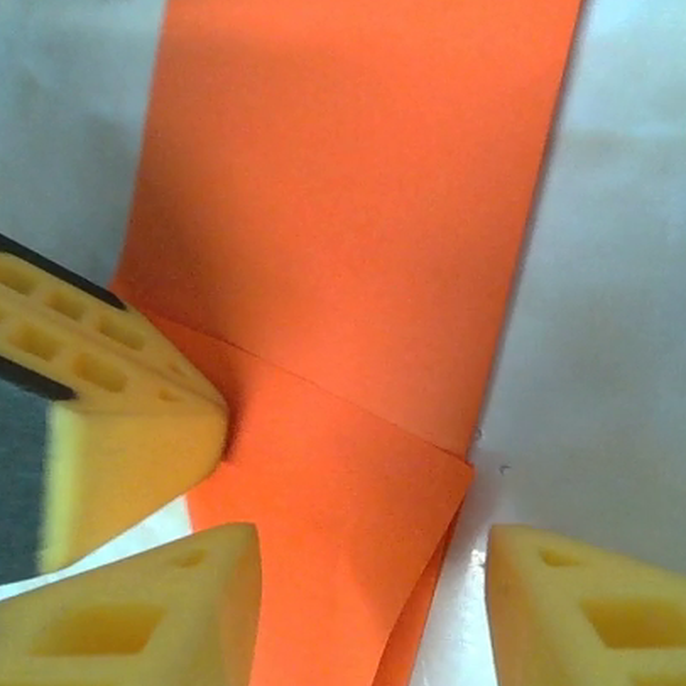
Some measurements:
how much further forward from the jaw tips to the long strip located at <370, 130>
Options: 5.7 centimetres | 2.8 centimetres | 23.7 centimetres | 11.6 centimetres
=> 5.7 centimetres
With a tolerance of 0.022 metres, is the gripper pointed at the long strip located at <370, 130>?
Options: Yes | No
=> No
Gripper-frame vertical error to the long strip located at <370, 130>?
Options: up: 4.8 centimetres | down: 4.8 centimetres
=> up: 4.8 centimetres
